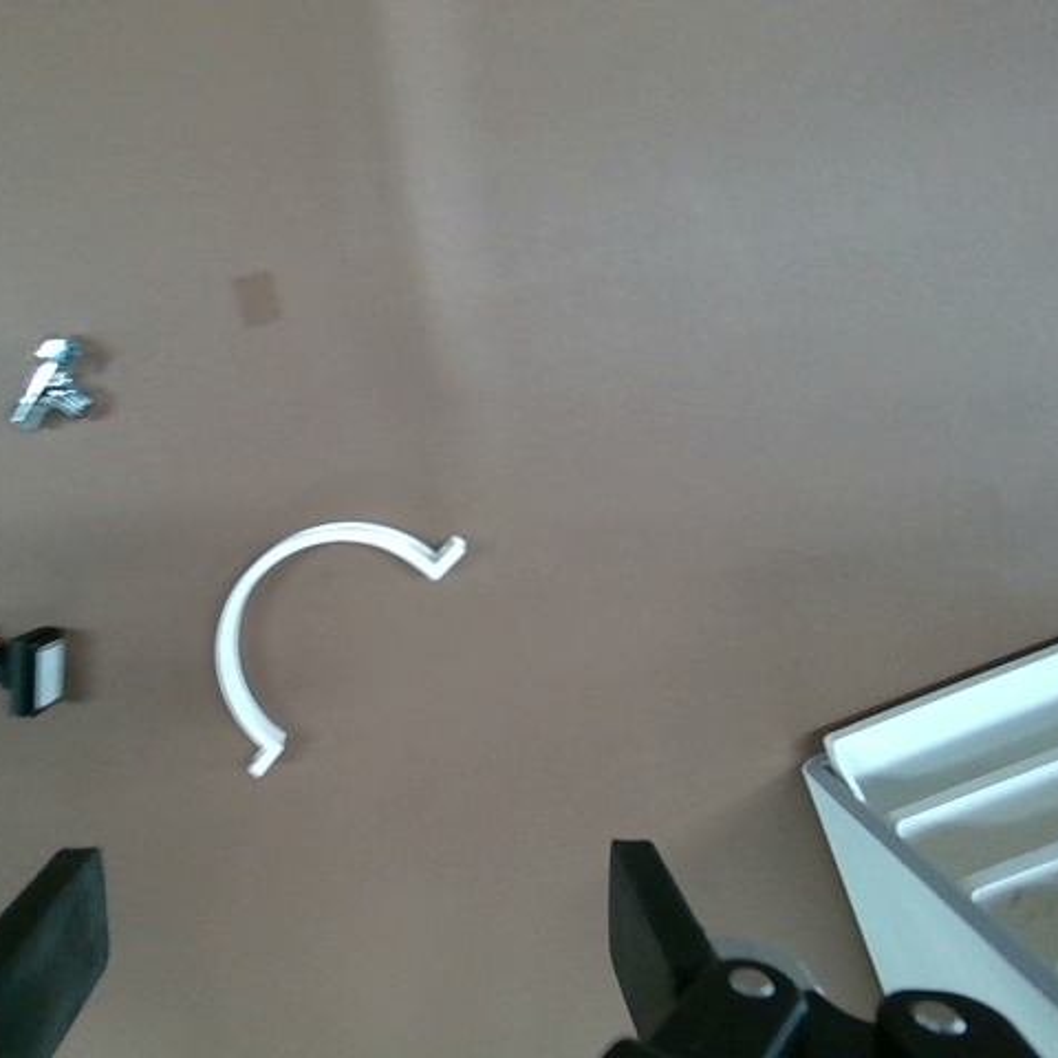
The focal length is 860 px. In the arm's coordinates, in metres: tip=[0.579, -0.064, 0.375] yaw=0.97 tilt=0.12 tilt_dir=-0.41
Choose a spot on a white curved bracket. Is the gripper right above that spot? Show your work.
White curved bracket: pixel (395, 541)
Going straight down, the gripper lands at: (385, 515)
Offset right in the picture ≈ 0.007 m
Offset up in the picture ≈ -0.014 m
Picture right, in the arm's axes = (cos(yaw), sin(yaw)) = (cos(0.97), sin(0.97)) = (0.565, 0.825)
Picture up, in the arm's axes = (-sin(yaw), cos(yaw)) = (-0.825, 0.565)
Move = offset right × picture right + offset up × picture up = 0.007 × (0.565, 0.825) + (-0.014) × (-0.825, 0.565) = (0.016, -0.002) m
New position = tip + move = (0.579, -0.064) + (0.016, -0.002) = (0.595, -0.066) m
Length of the move = √(0.016² + (-0.002)²) = 0.016 m
Lined up (within 0.02 m)? 0.016 < 0.02, so yes
